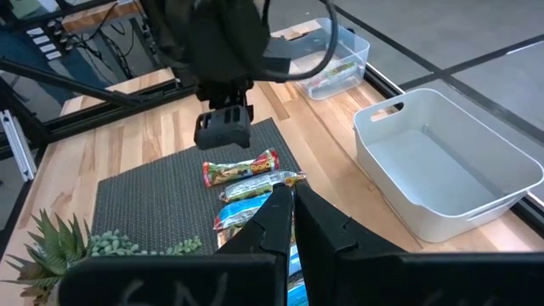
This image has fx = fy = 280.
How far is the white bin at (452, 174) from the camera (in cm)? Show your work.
Actual size ≈ 15.5 cm
Edges: (387, 198), (479, 122)
Size in pixels = √((479 − 387)² + (198 − 122)²) = 119 px
Depth = focal length × actual size ÷ size in pixels = 280 × 15.5 ÷ 119 = 36.5 cm
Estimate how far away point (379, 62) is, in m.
2.118
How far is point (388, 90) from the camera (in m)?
0.534
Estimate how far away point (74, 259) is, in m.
0.322
